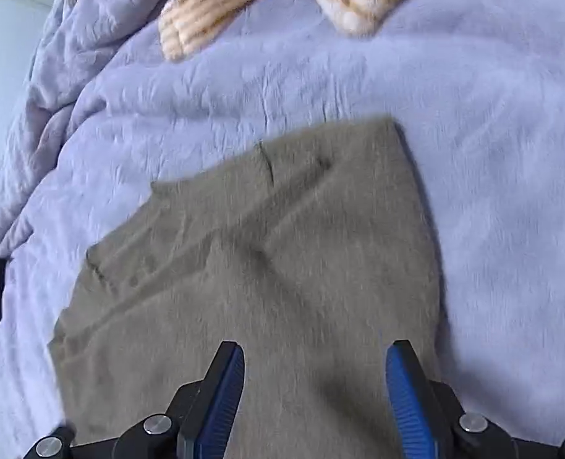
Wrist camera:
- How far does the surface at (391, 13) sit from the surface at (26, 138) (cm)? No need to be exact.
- ~57 centimeters
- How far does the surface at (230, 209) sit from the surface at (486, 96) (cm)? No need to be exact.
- ~15 centimeters
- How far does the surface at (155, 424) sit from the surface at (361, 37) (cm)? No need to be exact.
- ~20 centimeters
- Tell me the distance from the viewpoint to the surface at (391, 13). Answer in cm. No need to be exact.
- ~18 centimeters
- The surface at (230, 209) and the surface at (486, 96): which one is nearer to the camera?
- The surface at (486, 96)
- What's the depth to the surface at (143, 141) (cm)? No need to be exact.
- ~30 centimeters
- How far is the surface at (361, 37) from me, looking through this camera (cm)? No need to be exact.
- ~19 centimeters
